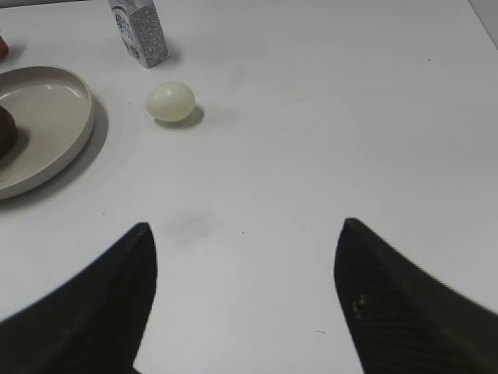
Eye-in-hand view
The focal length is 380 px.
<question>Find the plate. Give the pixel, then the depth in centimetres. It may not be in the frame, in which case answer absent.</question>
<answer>(47, 102), 44.8 centimeters</answer>
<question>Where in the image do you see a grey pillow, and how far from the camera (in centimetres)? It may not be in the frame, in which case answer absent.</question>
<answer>absent</answer>
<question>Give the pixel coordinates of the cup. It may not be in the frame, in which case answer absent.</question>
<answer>absent</answer>
